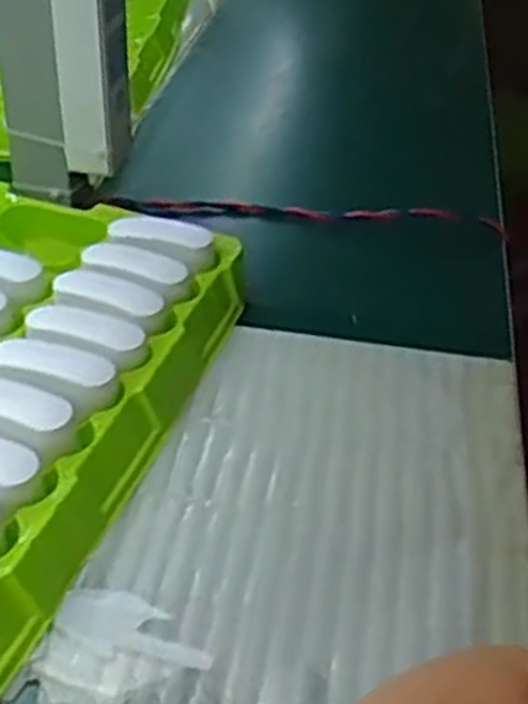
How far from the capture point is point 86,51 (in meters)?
0.555

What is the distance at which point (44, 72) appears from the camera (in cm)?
57.5

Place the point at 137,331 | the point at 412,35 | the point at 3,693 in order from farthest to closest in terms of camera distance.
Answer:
the point at 412,35 > the point at 137,331 > the point at 3,693

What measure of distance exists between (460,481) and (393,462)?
0.036 meters

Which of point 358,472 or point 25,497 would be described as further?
point 358,472

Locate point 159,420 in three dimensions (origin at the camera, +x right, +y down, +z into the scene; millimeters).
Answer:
(-52, 34, 472)

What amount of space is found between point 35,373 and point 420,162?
137.4 centimetres

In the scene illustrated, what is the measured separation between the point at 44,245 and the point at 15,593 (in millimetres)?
264

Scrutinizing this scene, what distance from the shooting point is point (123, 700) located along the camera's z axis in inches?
14.58

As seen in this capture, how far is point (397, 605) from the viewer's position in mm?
405

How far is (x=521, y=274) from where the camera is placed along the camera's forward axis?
1.578m

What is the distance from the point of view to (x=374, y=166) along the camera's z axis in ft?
5.970

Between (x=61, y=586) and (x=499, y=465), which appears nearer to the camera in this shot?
(x=61, y=586)

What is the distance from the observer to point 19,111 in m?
0.600

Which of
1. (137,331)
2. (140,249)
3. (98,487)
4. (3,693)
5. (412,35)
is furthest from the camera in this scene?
(412,35)

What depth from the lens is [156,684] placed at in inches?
14.74

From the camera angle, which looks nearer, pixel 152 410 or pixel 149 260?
pixel 152 410

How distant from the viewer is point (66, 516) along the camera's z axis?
0.416 m

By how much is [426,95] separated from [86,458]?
1312 mm

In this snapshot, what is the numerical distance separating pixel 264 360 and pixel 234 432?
58mm

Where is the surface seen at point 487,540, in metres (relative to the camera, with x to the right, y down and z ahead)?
(0.107, 0.090, 0.435)

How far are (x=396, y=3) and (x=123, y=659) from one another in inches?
54.51

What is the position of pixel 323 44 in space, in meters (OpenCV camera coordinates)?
(0.115, -0.604, 1.736)
